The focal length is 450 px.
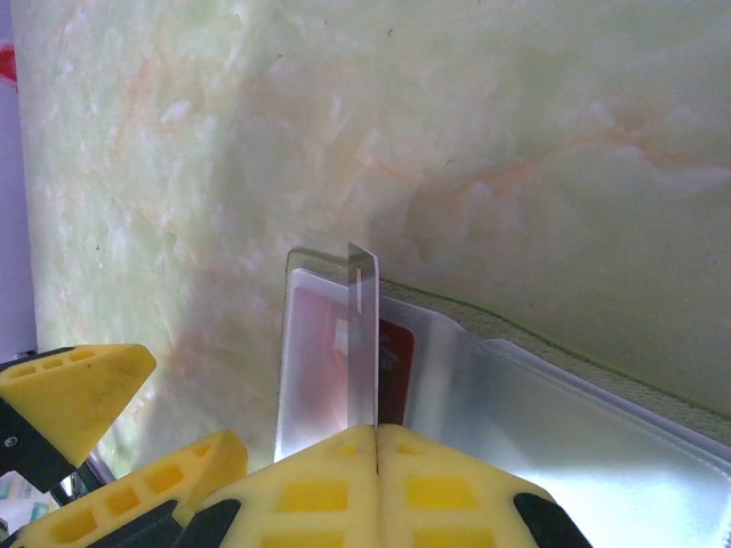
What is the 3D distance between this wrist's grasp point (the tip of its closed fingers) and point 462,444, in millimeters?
31

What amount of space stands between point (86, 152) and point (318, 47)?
0.235 meters

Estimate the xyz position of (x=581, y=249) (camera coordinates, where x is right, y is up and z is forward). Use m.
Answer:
(0.049, 0.006, 0.101)

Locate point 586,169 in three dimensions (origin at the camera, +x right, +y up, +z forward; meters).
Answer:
(0.049, 0.024, 0.099)

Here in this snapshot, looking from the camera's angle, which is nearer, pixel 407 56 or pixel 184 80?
pixel 407 56

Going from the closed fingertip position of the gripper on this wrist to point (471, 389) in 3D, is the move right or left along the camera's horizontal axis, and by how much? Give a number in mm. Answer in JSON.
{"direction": "right", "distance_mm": 24}

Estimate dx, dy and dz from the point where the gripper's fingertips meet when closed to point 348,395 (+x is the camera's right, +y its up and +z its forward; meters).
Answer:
(-0.008, -0.001, 0.045)

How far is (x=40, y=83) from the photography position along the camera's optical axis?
35.2 cm

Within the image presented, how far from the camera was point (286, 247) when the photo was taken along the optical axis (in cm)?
17.1

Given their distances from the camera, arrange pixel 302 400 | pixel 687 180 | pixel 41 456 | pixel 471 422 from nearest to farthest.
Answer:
pixel 687 180 → pixel 471 422 → pixel 302 400 → pixel 41 456

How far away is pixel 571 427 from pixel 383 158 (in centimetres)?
9.0

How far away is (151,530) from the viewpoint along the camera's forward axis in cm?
11.6

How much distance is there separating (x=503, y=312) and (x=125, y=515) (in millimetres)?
115

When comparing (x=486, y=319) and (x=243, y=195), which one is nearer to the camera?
(x=486, y=319)

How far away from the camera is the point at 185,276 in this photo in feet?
0.747

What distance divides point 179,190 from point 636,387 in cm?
20.9

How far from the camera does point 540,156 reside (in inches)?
4.15

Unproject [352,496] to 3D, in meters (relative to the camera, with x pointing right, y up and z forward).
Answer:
(-0.002, -0.033, 0.066)

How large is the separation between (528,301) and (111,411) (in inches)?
8.11

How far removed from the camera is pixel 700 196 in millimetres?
86

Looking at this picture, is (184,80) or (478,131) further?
(184,80)

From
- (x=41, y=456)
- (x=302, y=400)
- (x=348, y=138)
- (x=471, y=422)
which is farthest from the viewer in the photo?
(x=41, y=456)

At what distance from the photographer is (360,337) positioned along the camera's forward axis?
0.407 feet

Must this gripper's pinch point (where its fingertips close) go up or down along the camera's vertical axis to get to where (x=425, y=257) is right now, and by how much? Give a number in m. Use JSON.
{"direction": "up", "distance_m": 0.041}

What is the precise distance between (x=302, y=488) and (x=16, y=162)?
0.573 m

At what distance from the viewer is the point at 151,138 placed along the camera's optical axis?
0.773 feet

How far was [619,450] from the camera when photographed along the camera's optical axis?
0.324ft
